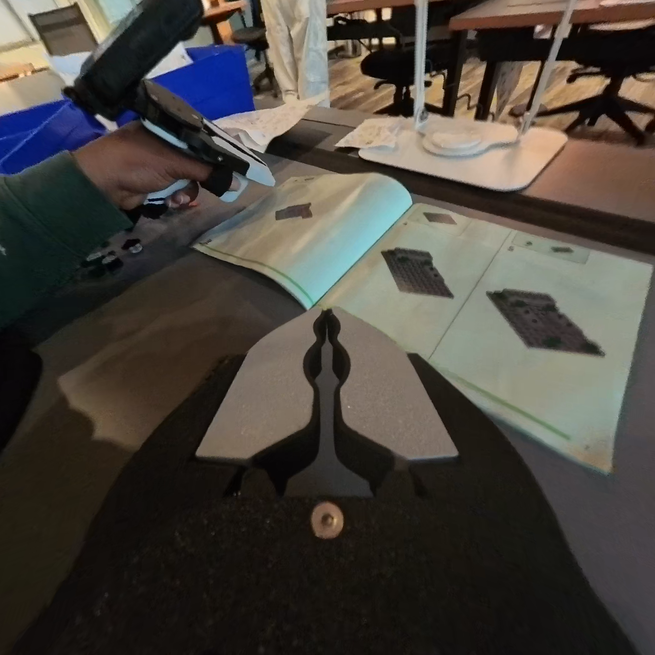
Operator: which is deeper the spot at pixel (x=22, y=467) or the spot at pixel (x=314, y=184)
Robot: the spot at pixel (x=314, y=184)
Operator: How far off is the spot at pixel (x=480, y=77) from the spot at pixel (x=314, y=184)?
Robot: 3.617 m
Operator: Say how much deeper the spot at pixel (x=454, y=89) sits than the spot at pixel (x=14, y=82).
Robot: 0.440 m
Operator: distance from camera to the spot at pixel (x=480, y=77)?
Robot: 2.698 m
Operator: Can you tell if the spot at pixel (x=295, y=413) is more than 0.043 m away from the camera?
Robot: yes
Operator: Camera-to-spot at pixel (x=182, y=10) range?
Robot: 0.205 m
